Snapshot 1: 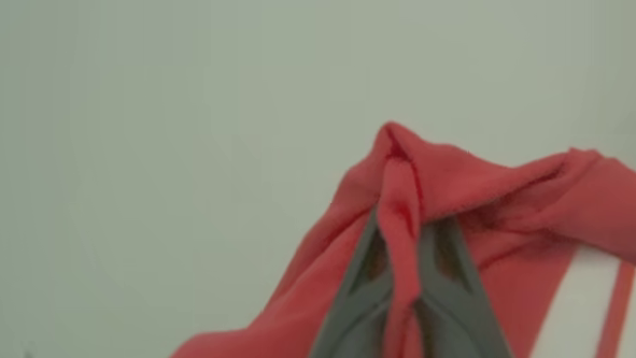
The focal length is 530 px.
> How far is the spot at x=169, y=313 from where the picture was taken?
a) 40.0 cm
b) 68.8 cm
a
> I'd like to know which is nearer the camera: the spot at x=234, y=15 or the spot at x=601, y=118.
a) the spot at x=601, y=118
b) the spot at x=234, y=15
b
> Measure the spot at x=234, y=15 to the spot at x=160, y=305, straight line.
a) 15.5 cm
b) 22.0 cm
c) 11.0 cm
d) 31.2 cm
b
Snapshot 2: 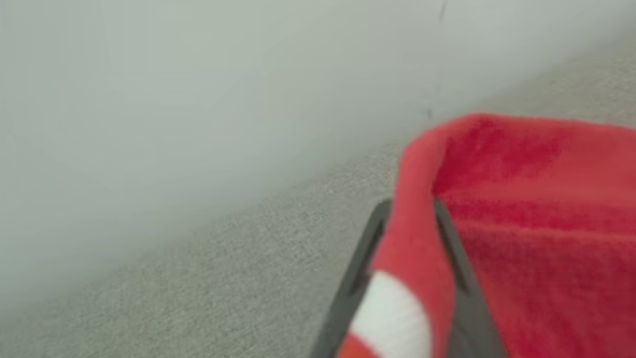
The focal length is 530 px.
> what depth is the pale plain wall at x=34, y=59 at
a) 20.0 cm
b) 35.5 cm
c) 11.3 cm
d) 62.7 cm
b
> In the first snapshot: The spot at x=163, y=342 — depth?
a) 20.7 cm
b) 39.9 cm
b
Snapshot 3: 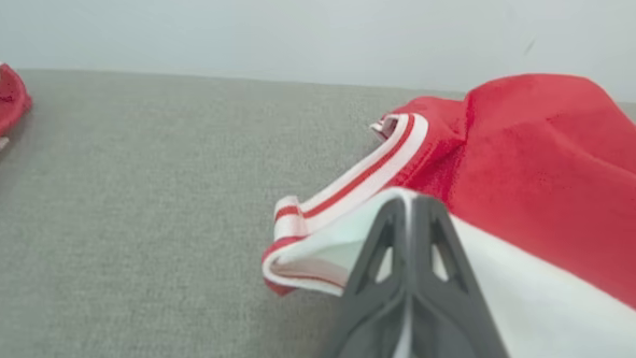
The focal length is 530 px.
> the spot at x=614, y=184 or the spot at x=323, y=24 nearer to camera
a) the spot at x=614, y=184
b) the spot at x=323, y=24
a
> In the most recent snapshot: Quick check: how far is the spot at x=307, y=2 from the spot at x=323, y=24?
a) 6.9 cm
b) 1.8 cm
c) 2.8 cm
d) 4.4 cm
c
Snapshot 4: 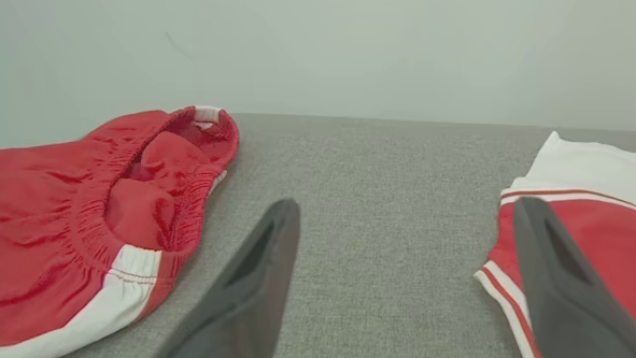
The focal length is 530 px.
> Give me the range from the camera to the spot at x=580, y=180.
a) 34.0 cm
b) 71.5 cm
a
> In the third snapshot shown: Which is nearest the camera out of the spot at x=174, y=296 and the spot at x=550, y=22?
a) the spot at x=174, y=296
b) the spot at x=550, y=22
a
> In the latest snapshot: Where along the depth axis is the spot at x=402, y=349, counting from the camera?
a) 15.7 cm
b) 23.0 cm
b
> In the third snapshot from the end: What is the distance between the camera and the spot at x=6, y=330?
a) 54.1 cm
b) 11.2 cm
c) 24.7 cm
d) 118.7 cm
c
